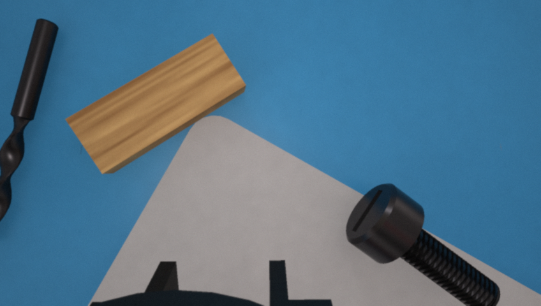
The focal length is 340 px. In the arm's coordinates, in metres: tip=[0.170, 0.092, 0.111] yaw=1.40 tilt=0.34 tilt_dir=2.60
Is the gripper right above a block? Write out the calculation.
Block: pixel (157, 105)
Where the gripper would land: (224, 250)
Error right in the image ≈ -0.027 m
Error up in the image ≈ 0.061 m
Image right, in the arm's axes = (cos(yaw), sin(yaw)) = (cos(1.40), sin(1.40)) = (0.170, 0.985)
Image up, in the arm's axes = (-sin(yaw), cos(yaw)) = (-0.985, 0.170)
Move = error right × image right + error up × image up = -0.027 × (0.170, 0.985) + 0.061 × (-0.985, 0.170) = (-0.065, -0.016) m
New position = tip + move = (0.170, 0.092) + (-0.065, -0.016) = (0.105, 0.076) m
Length of the move = √((-0.065)² + (-0.016)²) = 0.067 m
Lined up (within 0.02 m)? 0.067 ≥ 0.02, so no
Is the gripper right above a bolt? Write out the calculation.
Bolt: pixel (396, 231)
Where the gripper would land: (224, 250)
Error right in the image ≈ 0.064 m
Error up in the image ≈ 0.012 m
Image right, in the arm's axes = (cos(yaw), sin(yaw)) = (cos(1.40), sin(1.40)) = (0.170, 0.985)
Image up, in the arm's axes = (-sin(yaw), cos(yaw)) = (-0.985, 0.170)
Move = error right × image right + error up × image up = 0.064 × (0.170, 0.985) + 0.012 × (-0.985, 0.170) = (-0.001, 0.065) m
New position = tip + move = (0.170, 0.092) + (-0.001, 0.065) = (0.169, 0.157) m
Length of the move = √((-0.001)² + 0.065²) = 0.065 m
Lined up (within 0.02 m)? 0.065 ≥ 0.02, so no
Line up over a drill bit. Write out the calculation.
Drill bit: pixel (25, 104)
Where the gripper would land: (224, 250)
Error right in the image ≈ -0.079 m
Error up in the image ≈ 0.063 m
Image right, in the arm's axes = (cos(yaw), sin(yaw)) = (cos(1.40), sin(1.40)) = (0.170, 0.985)
Image up, in the arm's axes = (-sin(yaw), cos(yaw)) = (-0.985, 0.170)
Move = error right × image right + error up × image up = -0.079 × (0.170, 0.985) + 0.063 × (-0.985, 0.170) = (-0.075, -0.067) m
New position = tip + move = (0.170, 0.092) + (-0.075, -0.067) = (0.095, 0.025) m
Length of the move = √((-0.075)² + (-0.067)²) = 0.101 m
Lined up before the move (within 0.02 m)? 0.101 ≥ 0.02, so no
